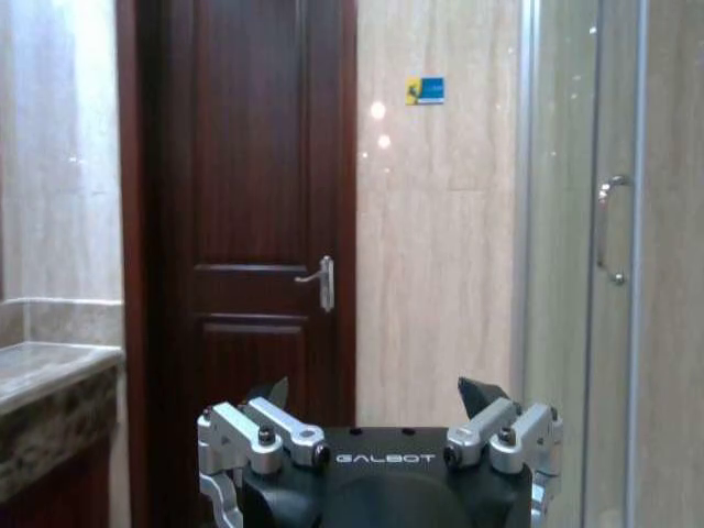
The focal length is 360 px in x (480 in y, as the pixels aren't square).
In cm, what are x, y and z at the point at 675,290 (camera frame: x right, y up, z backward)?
(96.7, -4.8, -107.1)

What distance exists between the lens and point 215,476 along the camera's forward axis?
0.142m

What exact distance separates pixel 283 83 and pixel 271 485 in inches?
50.90

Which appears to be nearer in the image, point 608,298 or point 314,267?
point 608,298

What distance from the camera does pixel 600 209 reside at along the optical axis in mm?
702

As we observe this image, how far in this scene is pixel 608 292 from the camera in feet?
2.307

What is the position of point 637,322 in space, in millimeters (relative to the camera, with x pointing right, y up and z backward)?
(524, -74, -659)

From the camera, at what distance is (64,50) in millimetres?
1231

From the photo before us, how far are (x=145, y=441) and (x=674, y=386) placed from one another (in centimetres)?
172.6

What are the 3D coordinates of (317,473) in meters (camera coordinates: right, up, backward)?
(-0.013, -0.052, -0.120)

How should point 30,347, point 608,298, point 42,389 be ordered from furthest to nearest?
point 30,347, point 42,389, point 608,298

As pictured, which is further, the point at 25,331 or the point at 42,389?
the point at 25,331

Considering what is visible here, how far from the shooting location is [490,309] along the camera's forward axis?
112.9cm

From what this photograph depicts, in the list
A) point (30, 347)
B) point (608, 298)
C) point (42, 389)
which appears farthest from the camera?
point (30, 347)

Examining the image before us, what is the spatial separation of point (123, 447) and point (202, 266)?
0.550m

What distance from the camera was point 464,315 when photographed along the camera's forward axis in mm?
1136

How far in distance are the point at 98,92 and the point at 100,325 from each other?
602 millimetres

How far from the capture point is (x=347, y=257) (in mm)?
1146

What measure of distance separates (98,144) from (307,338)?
34.75 inches

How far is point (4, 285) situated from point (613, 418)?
1.764 m

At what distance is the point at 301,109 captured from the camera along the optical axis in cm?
126.0

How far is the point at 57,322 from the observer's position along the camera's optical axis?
1.239m

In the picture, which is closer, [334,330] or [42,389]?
[42,389]
